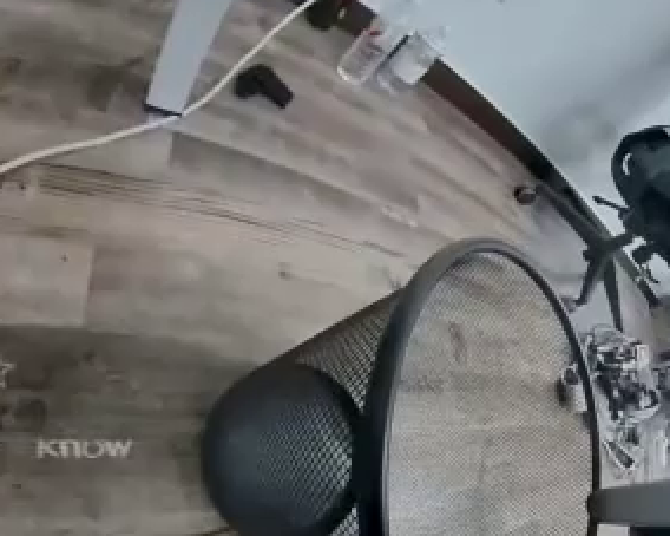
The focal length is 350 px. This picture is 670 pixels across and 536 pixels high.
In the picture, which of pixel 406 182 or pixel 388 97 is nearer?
pixel 406 182

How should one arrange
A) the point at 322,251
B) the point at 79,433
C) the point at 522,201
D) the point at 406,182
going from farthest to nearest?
1. the point at 522,201
2. the point at 406,182
3. the point at 322,251
4. the point at 79,433

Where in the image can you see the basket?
(305, 452)

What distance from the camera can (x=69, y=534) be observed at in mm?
218

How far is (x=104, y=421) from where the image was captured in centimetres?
28.7

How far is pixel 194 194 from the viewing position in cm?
46.4

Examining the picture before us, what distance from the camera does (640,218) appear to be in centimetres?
86.7

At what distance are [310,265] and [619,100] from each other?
1278mm

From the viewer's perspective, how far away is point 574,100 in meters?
1.077

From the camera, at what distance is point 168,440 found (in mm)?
306

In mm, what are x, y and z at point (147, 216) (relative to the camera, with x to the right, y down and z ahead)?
(-217, -69, 416)

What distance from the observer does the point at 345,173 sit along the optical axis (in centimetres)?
65.5

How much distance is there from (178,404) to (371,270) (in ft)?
1.152

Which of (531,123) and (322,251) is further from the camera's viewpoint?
(531,123)

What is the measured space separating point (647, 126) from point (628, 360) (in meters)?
0.917

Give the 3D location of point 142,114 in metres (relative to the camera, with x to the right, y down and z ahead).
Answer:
(-0.259, -0.220, 0.481)

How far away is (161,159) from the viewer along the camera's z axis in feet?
1.523

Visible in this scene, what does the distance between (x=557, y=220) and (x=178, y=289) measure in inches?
56.91
